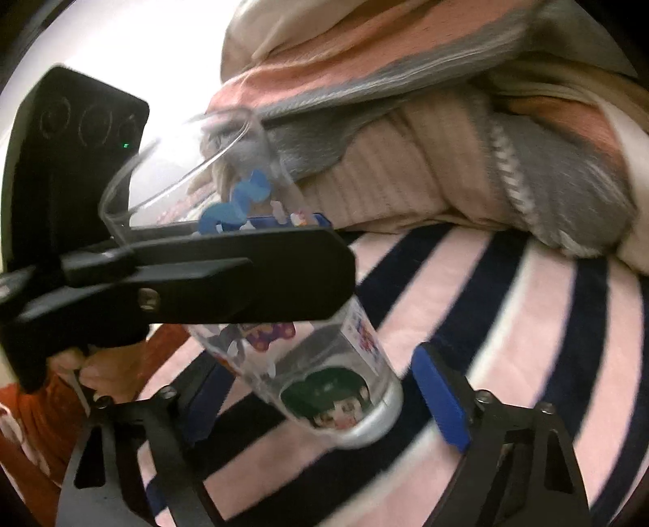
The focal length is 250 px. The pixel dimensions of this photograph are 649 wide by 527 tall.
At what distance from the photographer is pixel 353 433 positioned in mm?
93

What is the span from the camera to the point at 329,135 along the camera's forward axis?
177mm

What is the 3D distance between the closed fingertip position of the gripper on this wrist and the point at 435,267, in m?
0.09

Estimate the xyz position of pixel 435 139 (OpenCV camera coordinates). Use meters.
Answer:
(0.079, -0.097, 0.146)

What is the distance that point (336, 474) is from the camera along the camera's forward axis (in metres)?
0.09

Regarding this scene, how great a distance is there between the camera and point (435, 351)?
0.10 meters

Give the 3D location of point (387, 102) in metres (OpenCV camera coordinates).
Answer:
(0.047, -0.128, 0.147)

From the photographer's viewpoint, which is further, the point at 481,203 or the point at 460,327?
the point at 481,203

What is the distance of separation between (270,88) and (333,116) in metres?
0.07

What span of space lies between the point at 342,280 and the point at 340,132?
0.17 m

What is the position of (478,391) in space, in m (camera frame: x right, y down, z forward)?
(0.057, 0.043, 0.073)

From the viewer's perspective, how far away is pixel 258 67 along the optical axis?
0.559 feet

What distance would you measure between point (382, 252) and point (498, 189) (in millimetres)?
102

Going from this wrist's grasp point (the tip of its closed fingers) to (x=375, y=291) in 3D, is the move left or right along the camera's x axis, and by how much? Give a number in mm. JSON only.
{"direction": "right", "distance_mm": 34}

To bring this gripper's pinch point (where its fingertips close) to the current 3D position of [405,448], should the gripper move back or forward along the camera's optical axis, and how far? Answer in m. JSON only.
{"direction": "back", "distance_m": 0.039}

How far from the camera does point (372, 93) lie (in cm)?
13.2

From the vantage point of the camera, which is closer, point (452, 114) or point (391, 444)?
point (391, 444)

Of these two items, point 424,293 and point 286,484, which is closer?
point 286,484

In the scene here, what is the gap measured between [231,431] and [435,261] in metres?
0.18

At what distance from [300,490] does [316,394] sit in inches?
2.69

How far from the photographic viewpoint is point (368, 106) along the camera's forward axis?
15.5 cm

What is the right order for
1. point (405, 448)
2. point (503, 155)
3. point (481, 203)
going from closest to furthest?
point (405, 448) < point (503, 155) < point (481, 203)

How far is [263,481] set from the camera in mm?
100

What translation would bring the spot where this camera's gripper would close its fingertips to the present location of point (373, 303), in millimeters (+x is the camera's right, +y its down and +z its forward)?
(31, -19, 33)

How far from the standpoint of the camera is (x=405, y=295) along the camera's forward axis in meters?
0.15

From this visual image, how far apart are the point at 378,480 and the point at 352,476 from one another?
13mm

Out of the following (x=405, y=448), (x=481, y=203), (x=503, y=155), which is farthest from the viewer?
(x=481, y=203)
